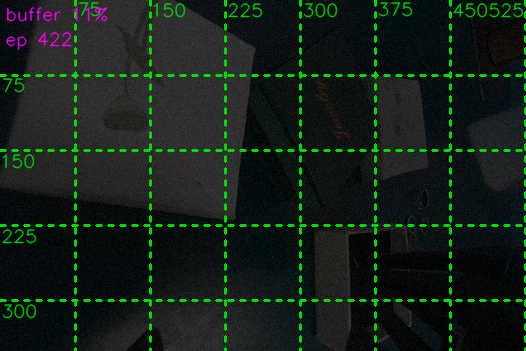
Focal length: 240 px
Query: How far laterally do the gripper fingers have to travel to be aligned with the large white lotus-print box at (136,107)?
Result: left 48 millimeters
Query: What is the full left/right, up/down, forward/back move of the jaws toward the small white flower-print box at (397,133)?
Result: right 131 millimeters, then up 27 millimeters, then forward 159 millimeters
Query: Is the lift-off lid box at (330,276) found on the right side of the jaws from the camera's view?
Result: yep
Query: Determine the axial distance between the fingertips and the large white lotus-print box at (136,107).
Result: 39 millimeters
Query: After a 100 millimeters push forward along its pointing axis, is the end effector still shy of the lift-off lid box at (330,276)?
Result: nope
